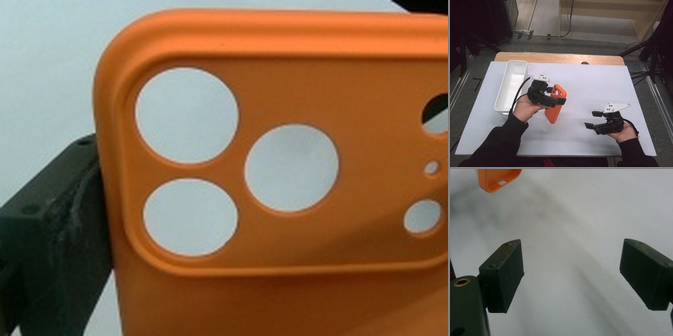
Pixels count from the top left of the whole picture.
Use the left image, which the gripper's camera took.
Of the surface at [391, 86] and the surface at [180, 219], the one sitting further away is the surface at [180, 219].
In this image, the depth of the surface at [152, 82] is roughly 29.4 centimeters.
Relative to the camera, the surface at [412, 42] sits at a depth of 6.2 centimeters.
The depth of the surface at [21, 114] is 25.4 centimeters.
The vector from the surface at [5, 110] to the surface at [21, 114] has a length of 0.9 centimeters.
